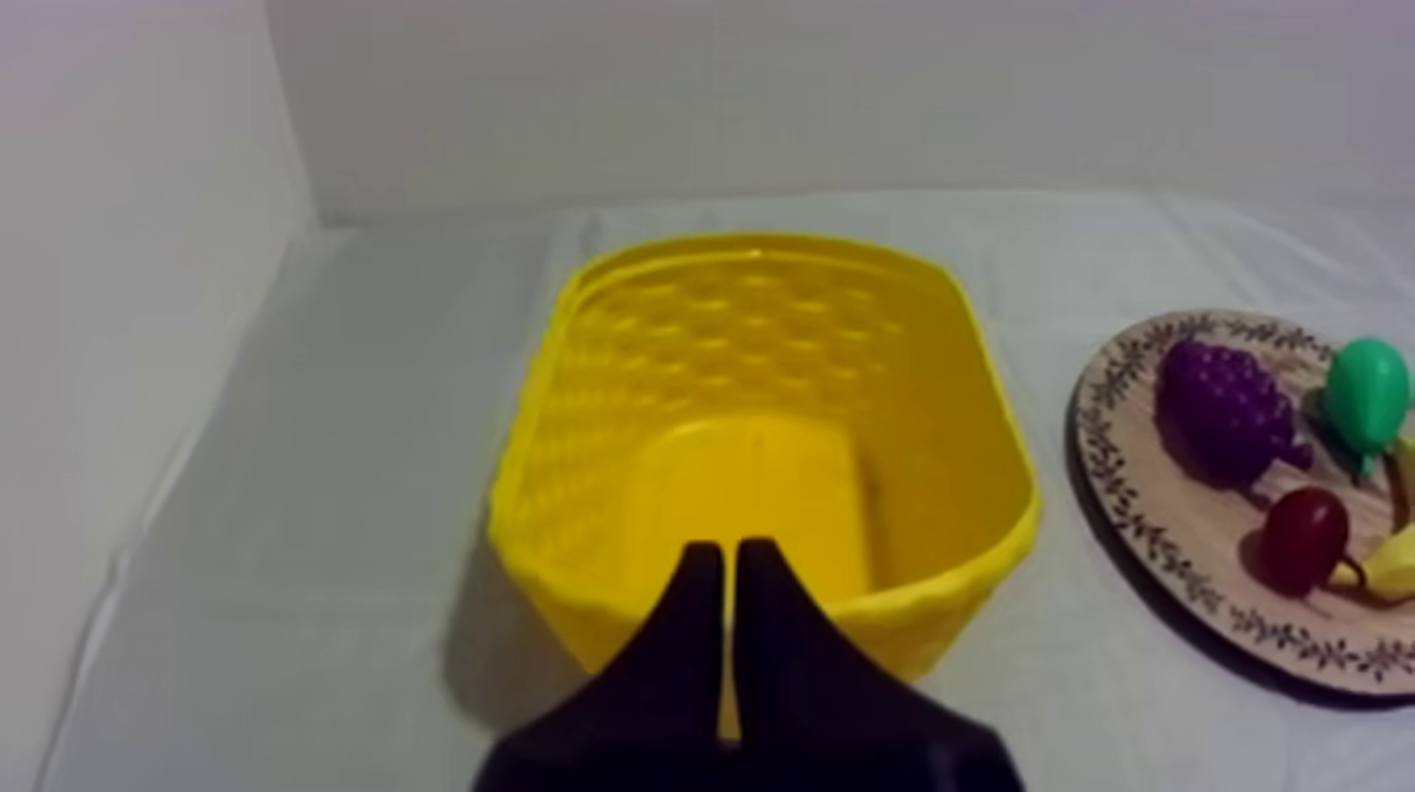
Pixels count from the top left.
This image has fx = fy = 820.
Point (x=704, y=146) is 4.5 cm above the table.
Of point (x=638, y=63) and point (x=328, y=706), point (x=328, y=706) is lower.
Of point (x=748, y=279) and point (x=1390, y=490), point (x=748, y=279) is higher.
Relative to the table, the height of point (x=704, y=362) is 3.8 cm.
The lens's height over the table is 31.8 cm.
